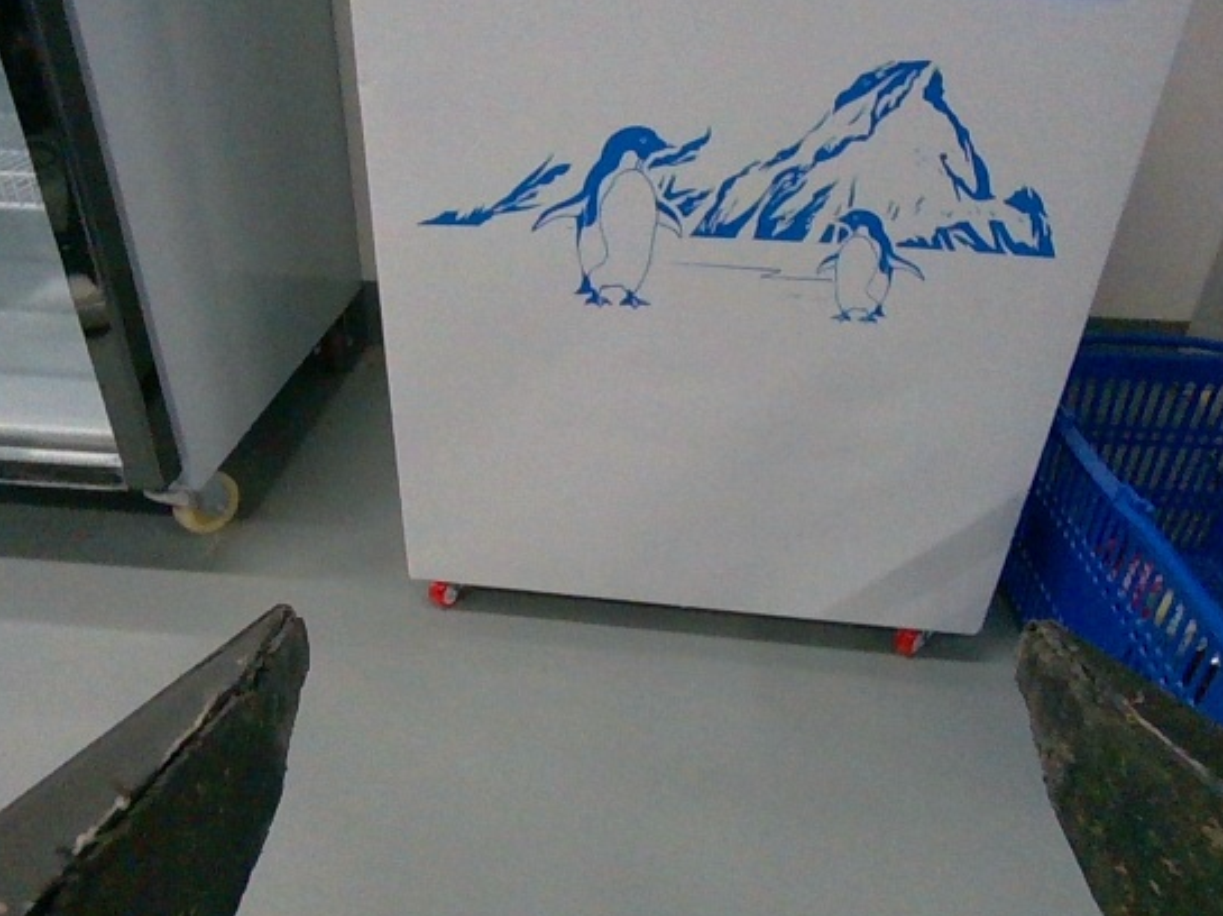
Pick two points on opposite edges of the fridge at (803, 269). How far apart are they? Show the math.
True size: about 49.3 cm
Opposite edges: (378, 269), (1100, 269)
Size in the image = 1100 - 378 = 722 px
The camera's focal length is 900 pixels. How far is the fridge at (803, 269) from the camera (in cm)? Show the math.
Distance = focal length * true size / size in the image = 900 * 49.3 / 722 = 61.5 cm
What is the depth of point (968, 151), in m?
0.555
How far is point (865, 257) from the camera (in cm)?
59.6
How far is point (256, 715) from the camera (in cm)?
8.7
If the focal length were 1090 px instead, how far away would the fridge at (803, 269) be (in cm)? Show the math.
Distance = focal length * true size / size in the image = 1090 * 49.3 / 722 = 74.4 cm
